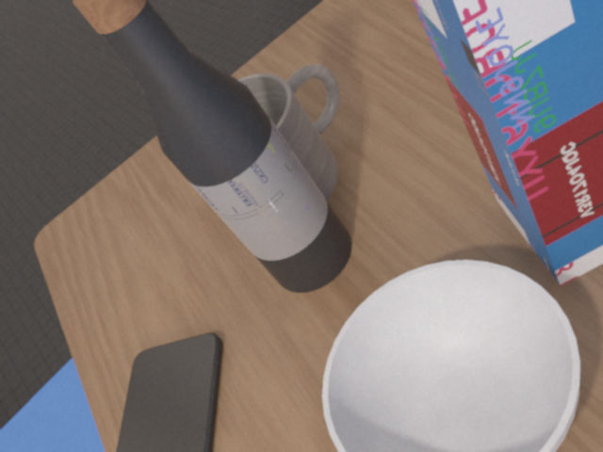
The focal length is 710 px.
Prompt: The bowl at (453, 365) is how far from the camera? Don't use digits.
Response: Fifteen inches

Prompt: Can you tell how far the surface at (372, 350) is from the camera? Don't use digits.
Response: Fifteen inches

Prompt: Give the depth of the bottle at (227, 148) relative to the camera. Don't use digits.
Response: Fifteen inches

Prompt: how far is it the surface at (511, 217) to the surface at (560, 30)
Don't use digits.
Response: Seven inches

